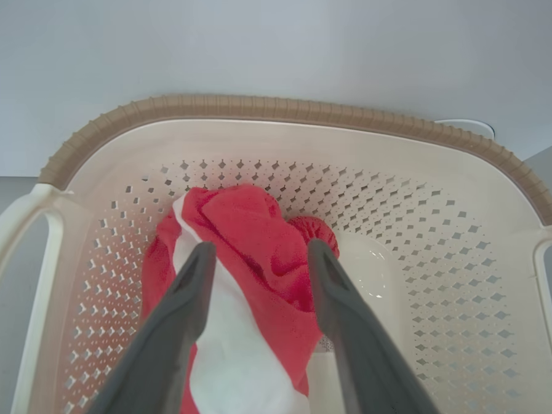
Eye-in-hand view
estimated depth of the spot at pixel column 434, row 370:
0.214 meters
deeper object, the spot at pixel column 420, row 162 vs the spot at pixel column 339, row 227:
the spot at pixel column 339, row 227
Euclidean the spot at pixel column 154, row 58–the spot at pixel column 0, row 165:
0.190 meters
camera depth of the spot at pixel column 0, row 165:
0.232 meters
